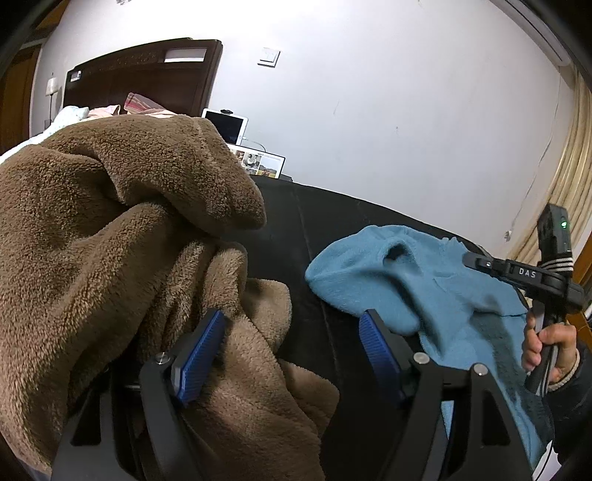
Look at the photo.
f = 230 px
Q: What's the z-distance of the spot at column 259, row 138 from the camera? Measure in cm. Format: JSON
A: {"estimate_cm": 96.6}
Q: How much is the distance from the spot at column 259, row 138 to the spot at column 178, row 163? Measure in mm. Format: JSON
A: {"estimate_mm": 980}
